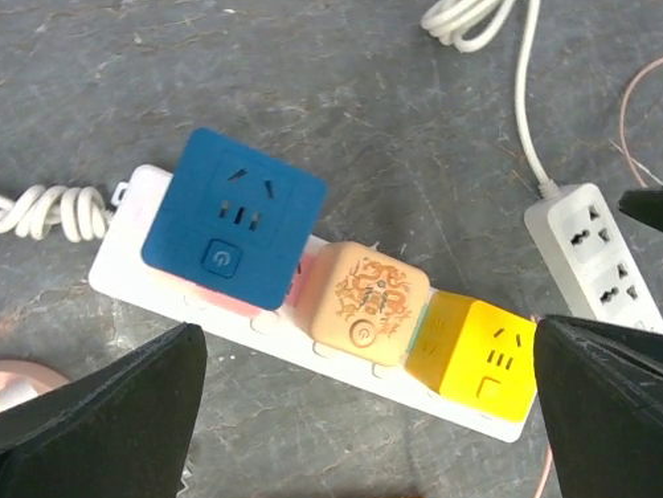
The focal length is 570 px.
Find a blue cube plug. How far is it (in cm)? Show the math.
Pixel: (242, 200)
Endpoints: (166, 192), (303, 248)
Size in the image = √((303 − 166)² + (248 − 192)²) = 148 px
Actual size ≈ 5.8 cm
Depth = focal length × actual size / size in the image = 570 × 5.8 / 148 = 22.3 cm
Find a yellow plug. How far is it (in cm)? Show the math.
Pixel: (471, 348)
Endpoints: (461, 402), (495, 308)
Size in the image = √((495 − 461)² + (402 − 308)²) = 100 px
Actual size ≈ 5.7 cm
Depth = focal length × actual size / size in the image = 570 × 5.7 / 100 = 32.5 cm
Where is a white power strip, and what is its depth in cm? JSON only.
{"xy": [136, 284], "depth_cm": 32.9}
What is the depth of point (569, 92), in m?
0.434
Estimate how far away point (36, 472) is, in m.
0.074
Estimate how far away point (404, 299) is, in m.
0.311
